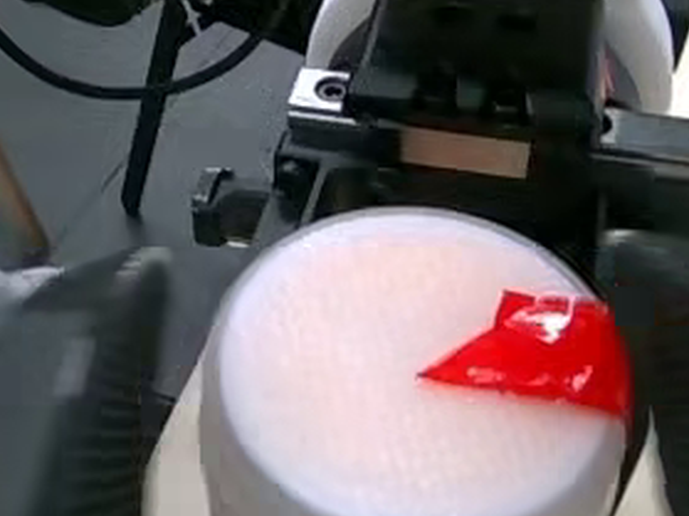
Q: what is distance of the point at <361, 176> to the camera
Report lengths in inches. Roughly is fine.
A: 6 inches.
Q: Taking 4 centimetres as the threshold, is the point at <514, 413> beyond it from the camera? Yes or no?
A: Yes
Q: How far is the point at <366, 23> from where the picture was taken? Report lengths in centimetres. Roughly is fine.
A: It's about 16 centimetres away.
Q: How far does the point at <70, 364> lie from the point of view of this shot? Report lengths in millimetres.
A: 81 millimetres, roughly.
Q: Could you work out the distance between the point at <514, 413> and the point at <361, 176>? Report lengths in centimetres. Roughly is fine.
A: Around 7 centimetres.
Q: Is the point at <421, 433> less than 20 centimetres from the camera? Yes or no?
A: Yes
